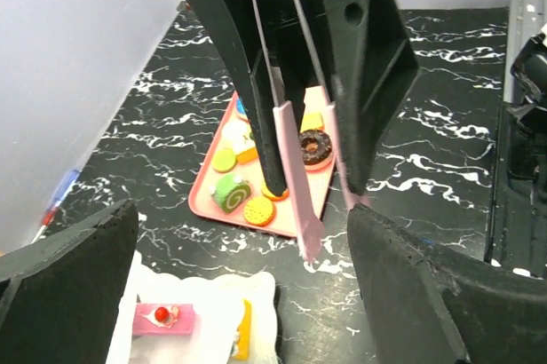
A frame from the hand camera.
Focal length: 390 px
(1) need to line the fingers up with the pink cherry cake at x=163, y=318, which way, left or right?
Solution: left
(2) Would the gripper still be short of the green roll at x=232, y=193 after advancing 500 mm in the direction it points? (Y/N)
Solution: N
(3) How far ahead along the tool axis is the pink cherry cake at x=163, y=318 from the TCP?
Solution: 36 mm
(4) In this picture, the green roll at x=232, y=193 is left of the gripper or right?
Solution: left
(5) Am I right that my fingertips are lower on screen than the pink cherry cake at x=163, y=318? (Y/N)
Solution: N
